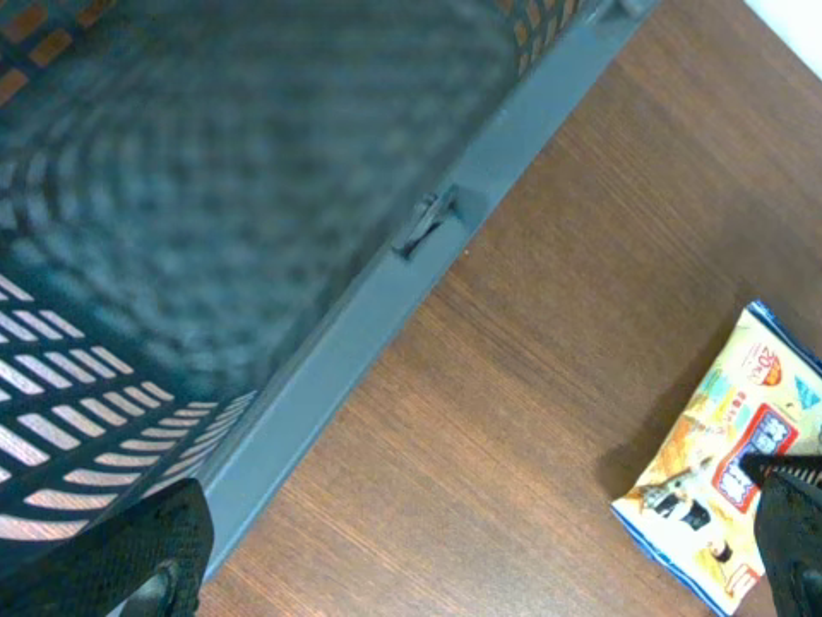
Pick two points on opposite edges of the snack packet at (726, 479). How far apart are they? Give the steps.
Real span ≈ 23.4 cm
Edges: (667, 568), (812, 354)
Span in the image = √((812 − 667)² + (568 − 354)²) = 258 px
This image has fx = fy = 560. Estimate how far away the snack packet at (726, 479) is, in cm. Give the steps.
Distance from the camera = focal length × real span / span in the image = 560 × 23.4 / 258 = 50.8 cm
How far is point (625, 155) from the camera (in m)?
0.49
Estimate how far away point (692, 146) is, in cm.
50.3
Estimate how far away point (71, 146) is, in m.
0.36
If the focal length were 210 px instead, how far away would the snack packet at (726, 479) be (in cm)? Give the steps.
Distance from the camera = focal length × real span / span in the image = 210 × 23.4 / 258 = 19.0 cm
